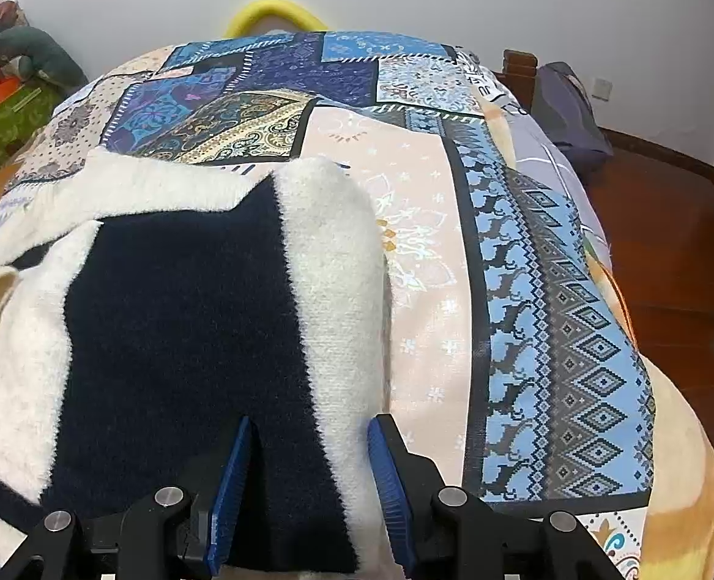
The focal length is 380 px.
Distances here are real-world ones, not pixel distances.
Q1. What distance is there between pixel column 304, row 257 and pixel column 277, row 54? No need to be exact. Write numbers in words.
A1. Fifty-four centimetres

Q2. quick check: pixel column 277, row 54 or pixel column 282, row 260 closer to cam?
A2. Pixel column 282, row 260

Q3. Say the depth of pixel column 523, row 529. No need to be exact. Write numbers in words.
A3. Six centimetres

